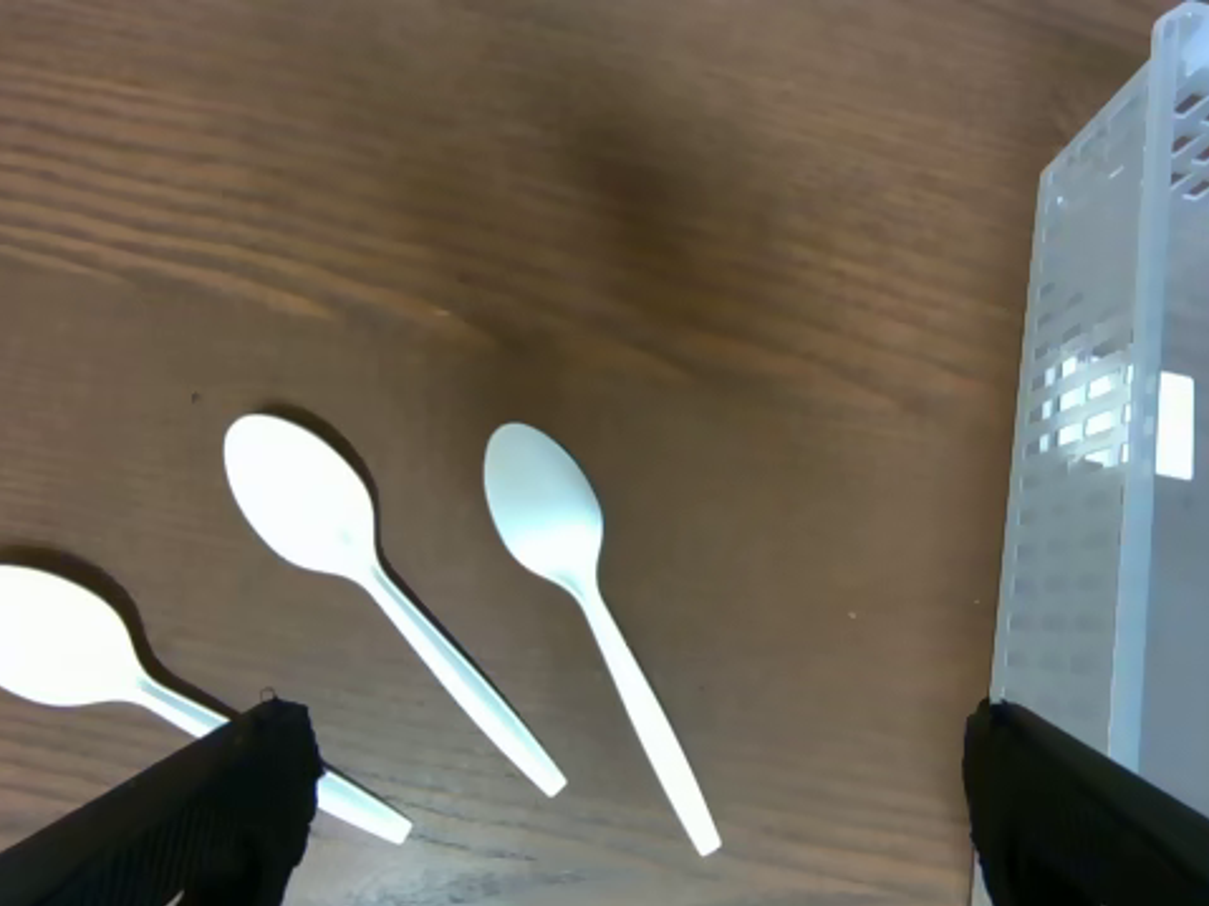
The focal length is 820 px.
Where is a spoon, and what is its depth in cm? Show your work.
Location: (538, 493)
Endpoints: (503, 426), (714, 848)
Apparent size = sqrt((714 - 503)^2 + (848 - 426)^2) = 472 px
Physical size ≈ 17.1 cm
Depth = focal length * physical size / apparent size = 820 * 17.1 / 472 = 29.7 cm
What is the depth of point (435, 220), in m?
0.322
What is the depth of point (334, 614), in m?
0.289
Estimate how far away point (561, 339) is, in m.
0.319
